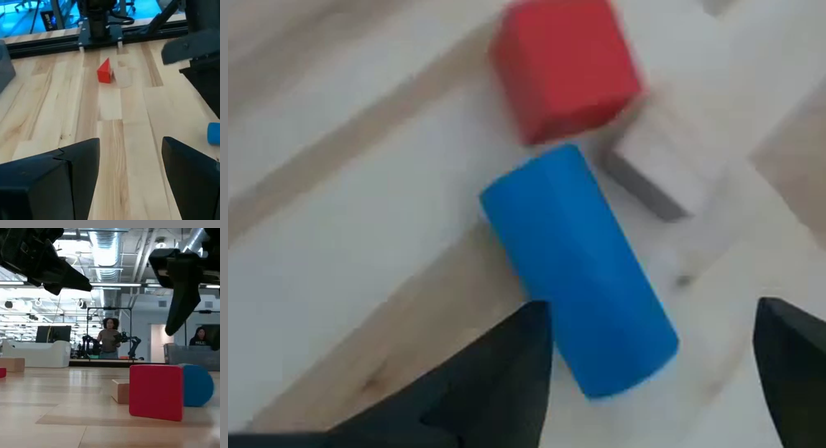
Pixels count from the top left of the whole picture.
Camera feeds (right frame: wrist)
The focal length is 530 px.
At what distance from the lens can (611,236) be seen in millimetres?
135

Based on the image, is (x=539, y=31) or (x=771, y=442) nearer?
(x=539, y=31)

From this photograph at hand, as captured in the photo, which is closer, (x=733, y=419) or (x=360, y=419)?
(x=360, y=419)

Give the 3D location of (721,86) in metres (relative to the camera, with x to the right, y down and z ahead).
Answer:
(0.068, -0.048, 0.179)

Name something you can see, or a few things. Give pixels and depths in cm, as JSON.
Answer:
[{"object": "blue cylinder", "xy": [577, 268], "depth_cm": 13.1}, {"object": "red cube", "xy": [564, 60], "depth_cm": 13.8}]

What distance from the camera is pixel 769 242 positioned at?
0.172 m

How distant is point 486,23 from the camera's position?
0.545ft

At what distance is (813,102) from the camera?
18.6 cm

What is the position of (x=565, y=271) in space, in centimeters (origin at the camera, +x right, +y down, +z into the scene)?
(1.0, 1.2, 13.2)

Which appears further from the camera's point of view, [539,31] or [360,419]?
[539,31]

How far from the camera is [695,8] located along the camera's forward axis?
7.16 inches

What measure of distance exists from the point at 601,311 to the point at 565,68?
0.205 feet

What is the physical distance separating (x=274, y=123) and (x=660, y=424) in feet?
0.444

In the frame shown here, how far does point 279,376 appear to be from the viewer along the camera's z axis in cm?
14.0

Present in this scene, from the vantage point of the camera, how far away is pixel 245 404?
13.8 cm

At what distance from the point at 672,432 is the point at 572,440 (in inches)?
1.23

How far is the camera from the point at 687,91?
0.176 meters

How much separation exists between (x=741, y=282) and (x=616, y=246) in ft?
0.196
